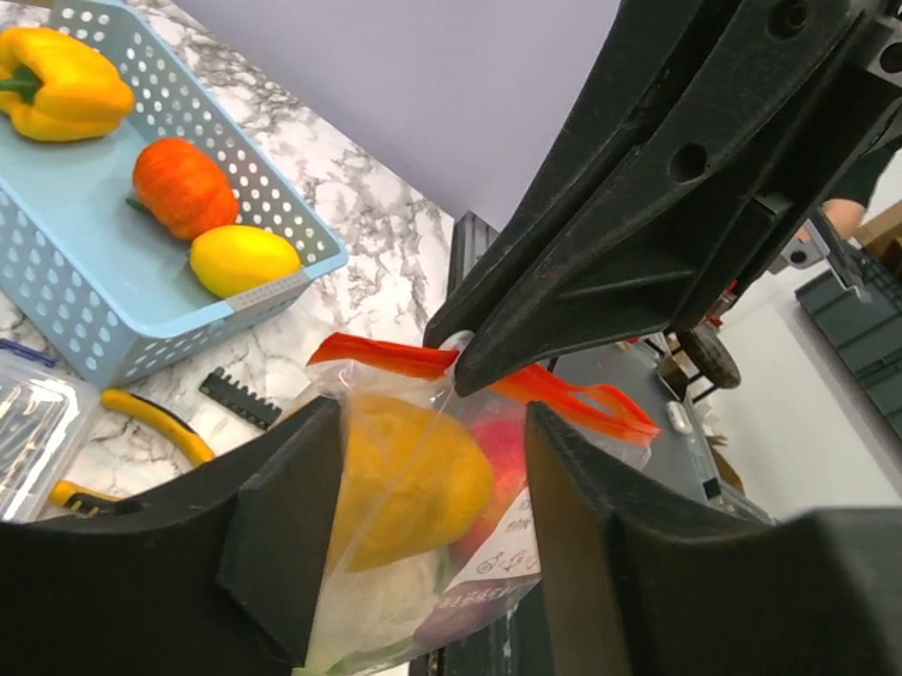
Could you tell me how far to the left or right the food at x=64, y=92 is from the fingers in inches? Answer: Lining my fingers up with the food at x=64, y=92 takes a sideways move of 10.8in to the left.
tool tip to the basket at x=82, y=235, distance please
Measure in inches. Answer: The basket at x=82, y=235 is located 14.9in from the end effector's fingertips.
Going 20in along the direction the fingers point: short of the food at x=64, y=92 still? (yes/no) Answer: No
